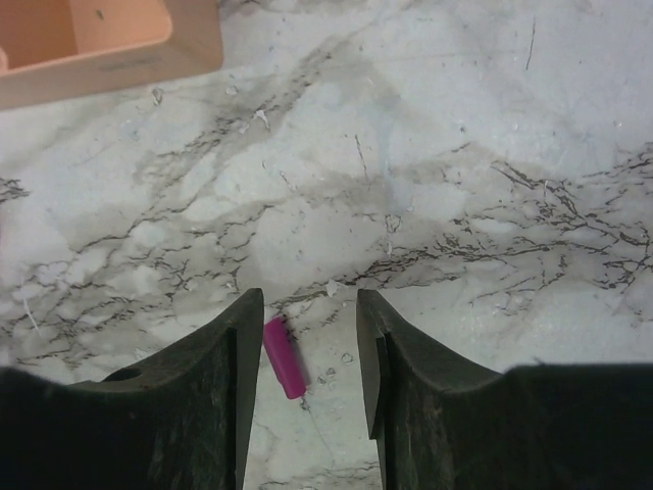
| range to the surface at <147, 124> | 209 millimetres |
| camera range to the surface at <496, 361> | 188 millimetres |
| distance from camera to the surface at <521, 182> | 174 millimetres |
